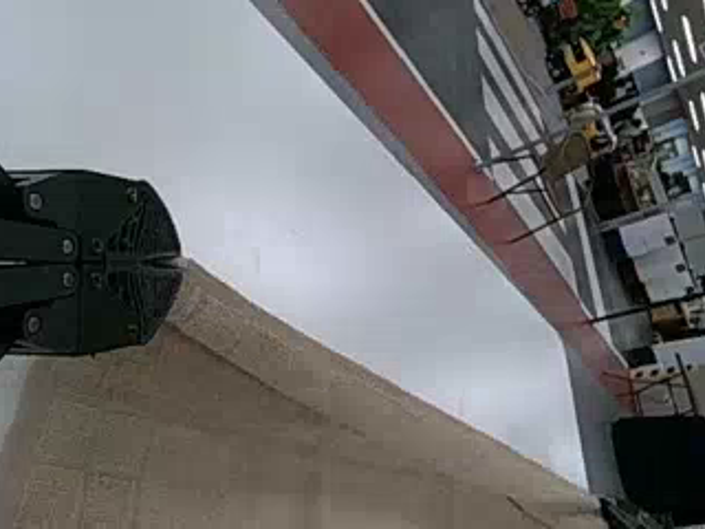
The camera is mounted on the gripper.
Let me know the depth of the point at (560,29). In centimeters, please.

Depth: 774.8 centimeters.

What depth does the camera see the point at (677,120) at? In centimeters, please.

The depth is 669.0 centimeters.

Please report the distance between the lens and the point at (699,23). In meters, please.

7.006 meters, roughly.

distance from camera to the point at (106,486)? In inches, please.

9.4 inches from the camera.

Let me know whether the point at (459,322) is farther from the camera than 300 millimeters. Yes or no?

Yes.

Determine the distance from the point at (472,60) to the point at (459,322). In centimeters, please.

476.2 centimeters or so.

